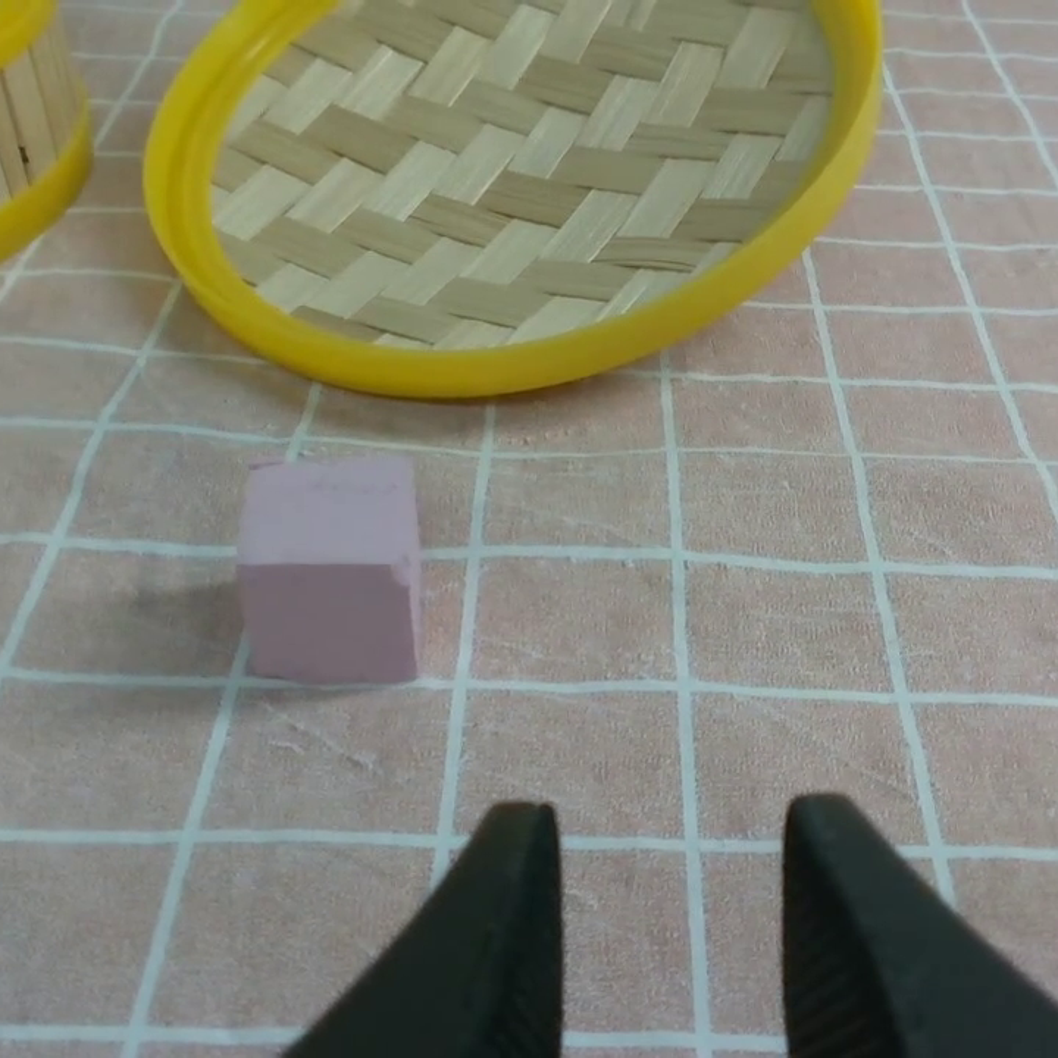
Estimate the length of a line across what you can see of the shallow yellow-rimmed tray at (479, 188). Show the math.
Actual size ≈ 20.9 cm
Opposite edges: (147, 199), (842, 199)
Size in pixels = 842 - 147 = 695 px
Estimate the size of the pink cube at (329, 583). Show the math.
Actual size ≈ 4.7 cm
Opposite edges: (329, 462), (329, 684)
Size in pixels = 684 - 462 = 222 px
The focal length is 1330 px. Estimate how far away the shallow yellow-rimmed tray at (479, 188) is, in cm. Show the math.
Distance from the camera = focal length × actual size / size in pixels = 1330 × 20.9 / 695 = 40.0 cm
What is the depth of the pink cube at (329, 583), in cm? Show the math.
Distance from the camera = focal length × actual size / size in pixels = 1330 × 4.7 / 222 = 28.2 cm
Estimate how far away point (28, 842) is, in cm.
25.4
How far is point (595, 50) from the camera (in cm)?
44.1
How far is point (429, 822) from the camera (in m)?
0.261
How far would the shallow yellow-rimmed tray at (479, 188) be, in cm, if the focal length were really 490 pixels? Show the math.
Distance from the camera = focal length × actual size / size in pixels = 490 × 20.9 / 695 = 14.7 cm
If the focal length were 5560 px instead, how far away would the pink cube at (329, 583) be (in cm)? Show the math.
Distance from the camera = focal length × actual size / size in pixels = 5560 × 4.7 / 222 = 117.7 cm
